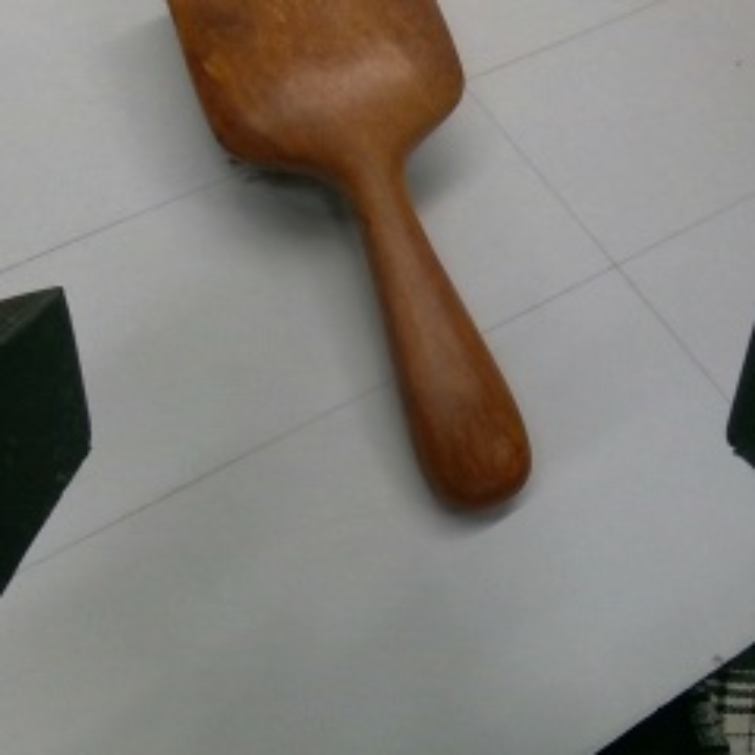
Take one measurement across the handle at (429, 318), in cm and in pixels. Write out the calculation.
Actual size: about 10.2 cm
Endpoints: (377, 160), (492, 506)
Size in pixels = sqrt((492 - 377)^2 + (506 - 160)^2) = 365 px
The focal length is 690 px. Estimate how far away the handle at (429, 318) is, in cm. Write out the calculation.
Distance = focal length * actual size / size in pixels = 690 * 10.2 / 365 = 19.3 cm
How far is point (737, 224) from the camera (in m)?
0.227
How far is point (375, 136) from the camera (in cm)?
19.8
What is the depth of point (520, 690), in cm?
16.7
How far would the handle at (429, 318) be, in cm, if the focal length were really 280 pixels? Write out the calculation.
Distance = focal length * actual size / size in pixels = 280 * 10.2 / 365 = 7.8 cm
